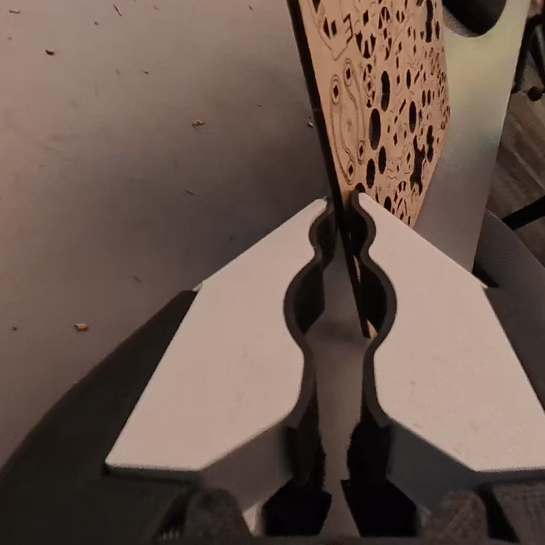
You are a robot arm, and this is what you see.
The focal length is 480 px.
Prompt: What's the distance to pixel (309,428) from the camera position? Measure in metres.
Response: 0.079 metres

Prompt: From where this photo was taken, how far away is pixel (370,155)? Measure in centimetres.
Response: 14.7 centimetres

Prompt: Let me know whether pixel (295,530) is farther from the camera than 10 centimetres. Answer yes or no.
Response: yes

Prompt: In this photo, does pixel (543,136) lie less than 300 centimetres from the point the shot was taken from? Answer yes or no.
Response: yes

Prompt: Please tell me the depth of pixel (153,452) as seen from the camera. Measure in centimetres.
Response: 7.2 centimetres

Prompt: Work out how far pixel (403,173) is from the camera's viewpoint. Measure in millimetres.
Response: 179 millimetres

